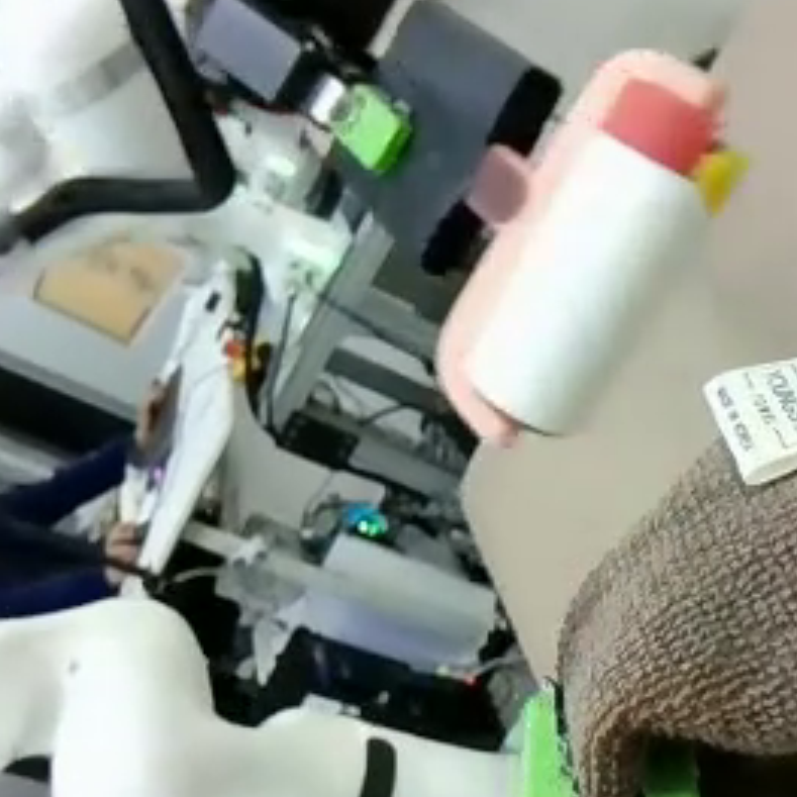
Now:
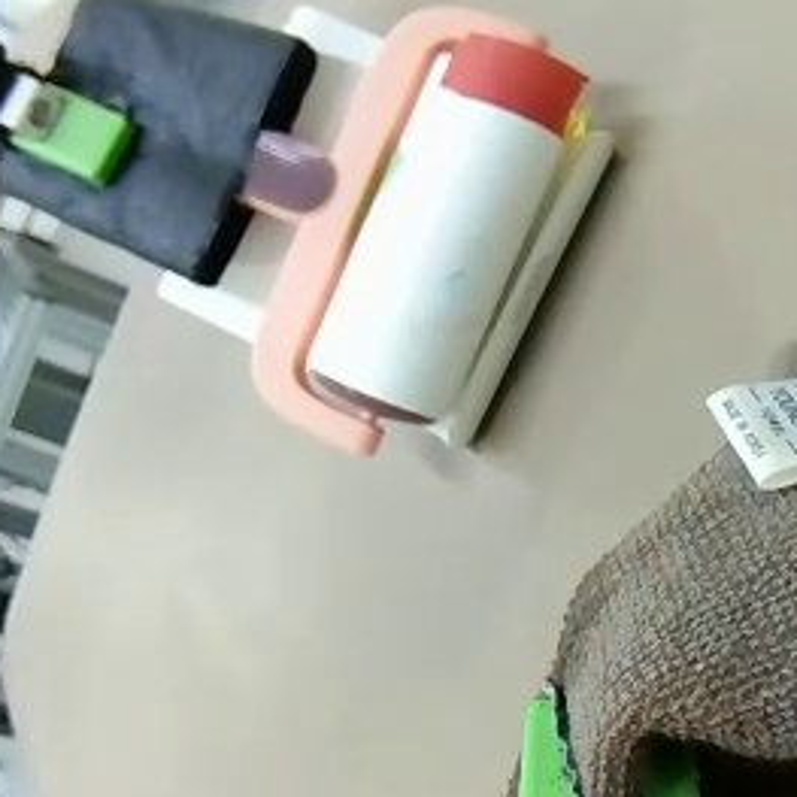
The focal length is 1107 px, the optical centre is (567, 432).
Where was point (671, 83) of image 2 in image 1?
out of view
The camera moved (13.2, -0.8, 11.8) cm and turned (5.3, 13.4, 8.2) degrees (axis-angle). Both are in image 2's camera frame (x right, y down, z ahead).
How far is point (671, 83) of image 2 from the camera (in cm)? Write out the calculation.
Match in image 1: out of view, so can't triangulate
Depth ≈ 32.7 cm
